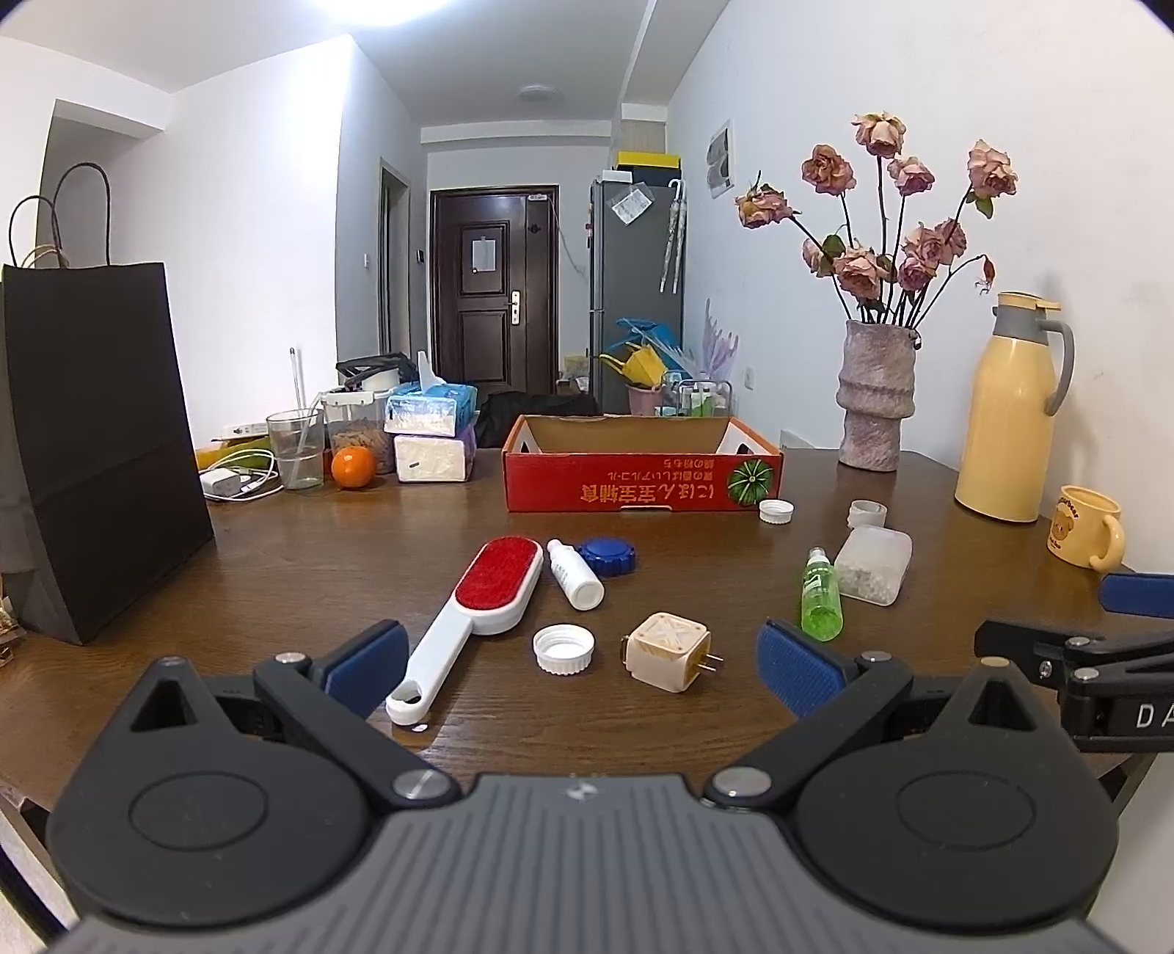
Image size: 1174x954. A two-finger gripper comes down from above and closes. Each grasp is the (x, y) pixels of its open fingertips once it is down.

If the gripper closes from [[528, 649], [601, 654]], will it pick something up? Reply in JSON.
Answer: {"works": true}

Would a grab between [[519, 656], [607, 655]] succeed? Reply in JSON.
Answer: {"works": true}

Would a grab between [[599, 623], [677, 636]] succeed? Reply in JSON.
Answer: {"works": false, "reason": "slips"}

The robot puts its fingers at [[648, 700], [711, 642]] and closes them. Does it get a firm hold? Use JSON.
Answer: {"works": true}

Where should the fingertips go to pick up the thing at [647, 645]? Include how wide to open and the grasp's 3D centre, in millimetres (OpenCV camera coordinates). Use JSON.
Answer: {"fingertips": [[602, 665], [726, 657]], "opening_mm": 85, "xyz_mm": [54, 116, 357]}

